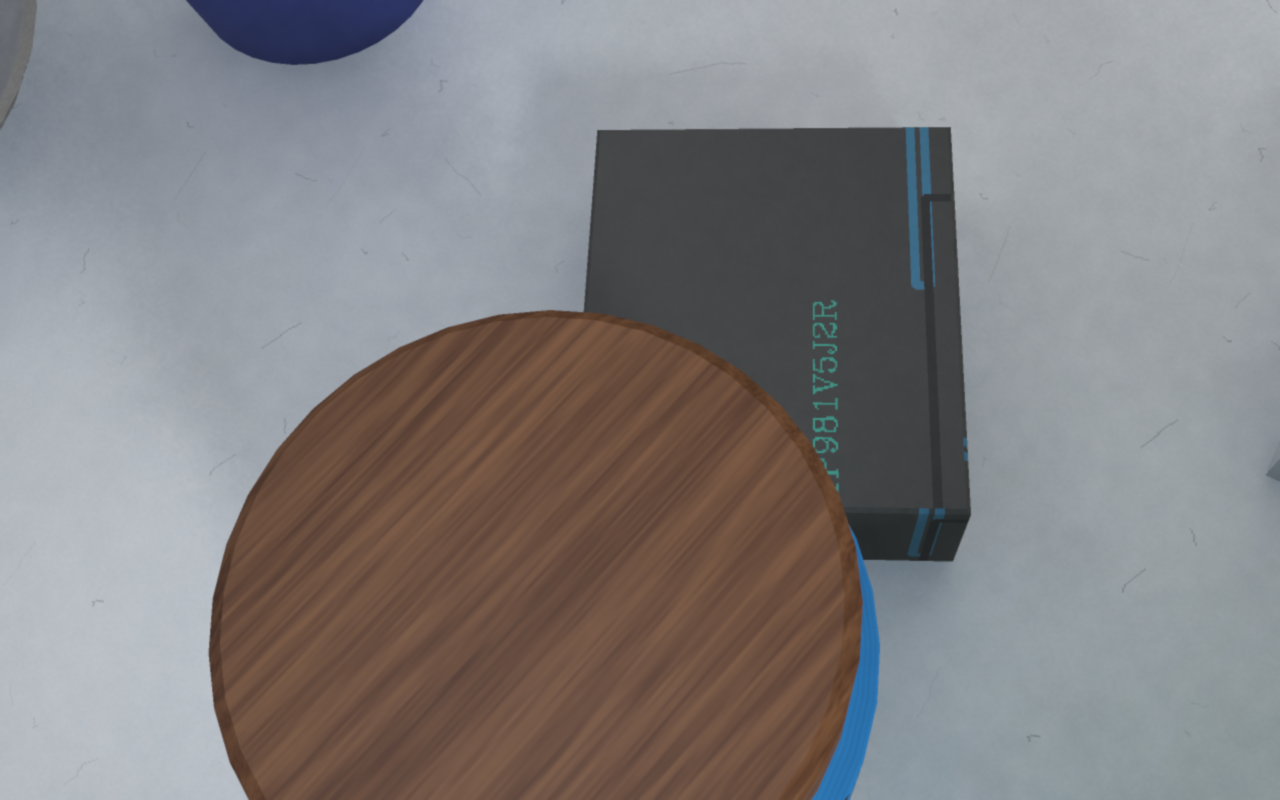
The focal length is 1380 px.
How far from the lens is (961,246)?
0.300m

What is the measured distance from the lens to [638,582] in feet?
0.485

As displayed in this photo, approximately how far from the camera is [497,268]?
1.009 feet

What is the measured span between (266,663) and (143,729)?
0.460ft

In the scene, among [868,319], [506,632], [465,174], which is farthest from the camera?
[465,174]

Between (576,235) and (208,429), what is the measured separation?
9.0 cm

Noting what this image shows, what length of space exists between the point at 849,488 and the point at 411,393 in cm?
11.1

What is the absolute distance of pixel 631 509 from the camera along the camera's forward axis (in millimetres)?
151

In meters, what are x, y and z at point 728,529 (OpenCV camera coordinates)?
(0.010, 0.014, 0.150)

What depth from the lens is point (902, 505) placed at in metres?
0.247

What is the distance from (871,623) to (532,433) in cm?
4.6

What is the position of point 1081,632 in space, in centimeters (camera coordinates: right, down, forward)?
(8.4, 4.4, 26.3)

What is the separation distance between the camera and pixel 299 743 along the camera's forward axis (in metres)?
0.144

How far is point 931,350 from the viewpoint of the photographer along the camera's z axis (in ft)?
0.849

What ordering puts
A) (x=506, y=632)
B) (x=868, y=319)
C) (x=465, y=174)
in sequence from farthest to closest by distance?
(x=465, y=174), (x=868, y=319), (x=506, y=632)

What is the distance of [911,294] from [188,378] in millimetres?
156

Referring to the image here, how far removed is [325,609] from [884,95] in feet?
0.696

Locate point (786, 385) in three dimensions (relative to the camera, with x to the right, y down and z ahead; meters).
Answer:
(0.027, -0.003, 0.258)

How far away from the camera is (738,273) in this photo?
10.60 inches

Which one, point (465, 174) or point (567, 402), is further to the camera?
point (465, 174)

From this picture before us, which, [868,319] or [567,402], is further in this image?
[868,319]

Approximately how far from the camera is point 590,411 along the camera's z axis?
0.157 m
